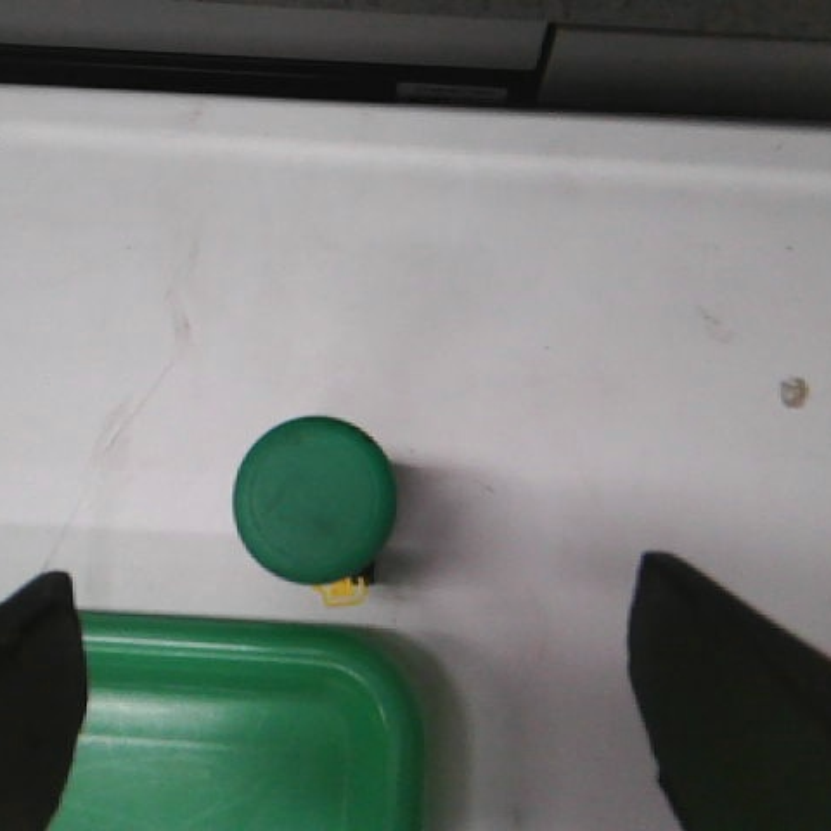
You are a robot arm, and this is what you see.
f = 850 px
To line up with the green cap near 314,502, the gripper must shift left.
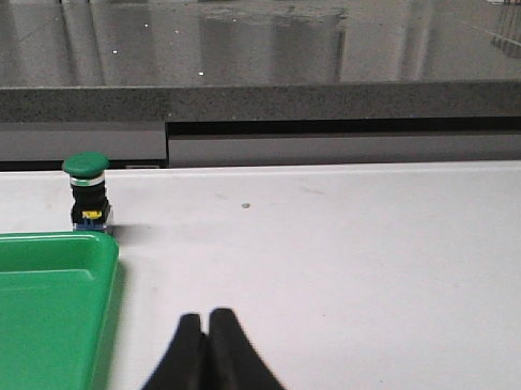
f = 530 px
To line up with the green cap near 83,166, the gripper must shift left.
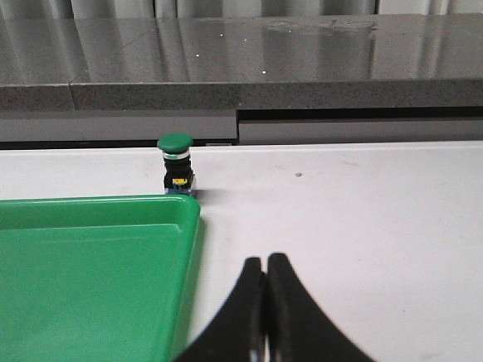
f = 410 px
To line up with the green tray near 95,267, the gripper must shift left.
